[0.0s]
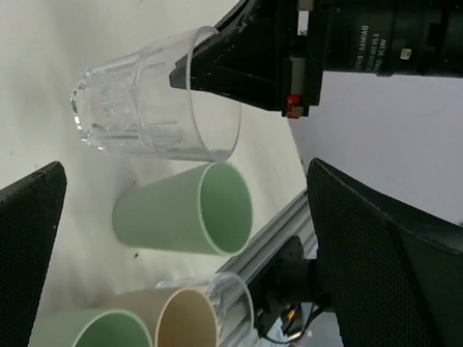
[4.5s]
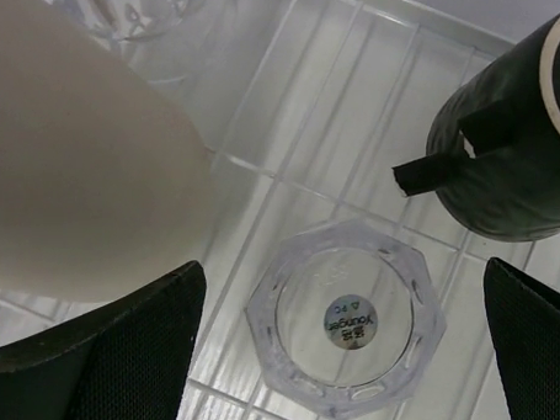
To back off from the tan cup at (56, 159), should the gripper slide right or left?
right
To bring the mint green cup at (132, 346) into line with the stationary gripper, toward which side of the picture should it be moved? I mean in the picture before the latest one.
right
